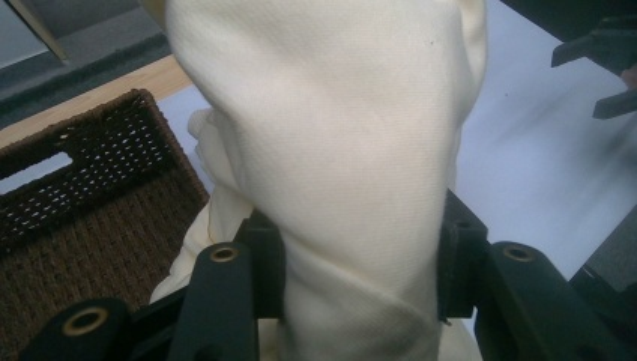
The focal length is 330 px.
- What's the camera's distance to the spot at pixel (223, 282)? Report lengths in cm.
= 6.3
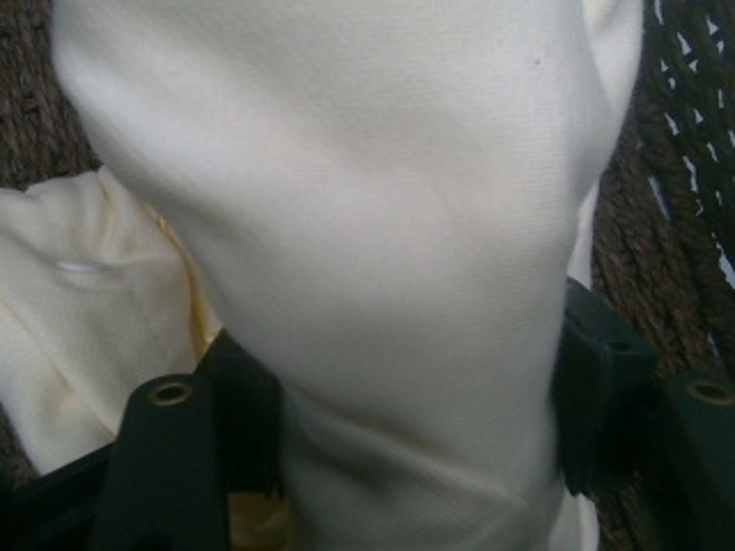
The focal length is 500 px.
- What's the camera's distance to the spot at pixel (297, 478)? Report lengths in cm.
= 7.9
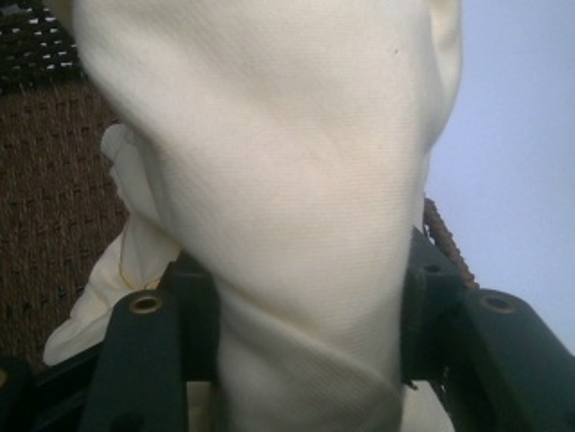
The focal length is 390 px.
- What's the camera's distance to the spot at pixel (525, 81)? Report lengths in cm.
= 41.5
